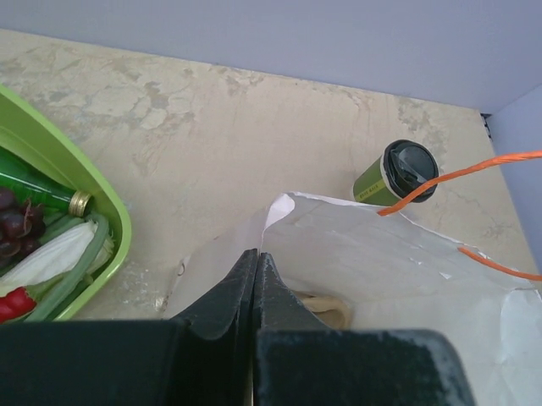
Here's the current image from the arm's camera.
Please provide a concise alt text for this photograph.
A gripper is positioned over an open bag on a table, with a lidded cup and a container of produce nearby.

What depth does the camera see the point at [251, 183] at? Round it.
48 cm

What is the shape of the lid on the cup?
The lid on the cup is round.

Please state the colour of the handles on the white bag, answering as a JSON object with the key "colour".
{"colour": "orange"}

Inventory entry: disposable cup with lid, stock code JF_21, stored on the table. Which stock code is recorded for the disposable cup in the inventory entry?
The stock code recorded for the disposable cup is JF_21.

